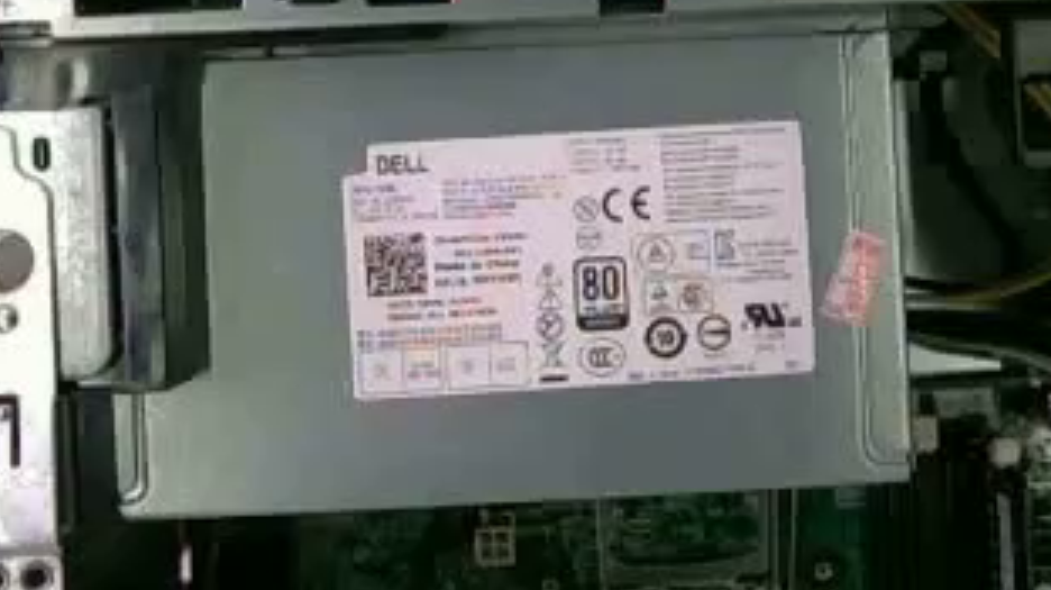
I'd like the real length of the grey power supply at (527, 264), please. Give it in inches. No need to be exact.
4in
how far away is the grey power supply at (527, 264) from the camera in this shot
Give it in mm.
222mm
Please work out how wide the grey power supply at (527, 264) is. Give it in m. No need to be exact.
0.08m
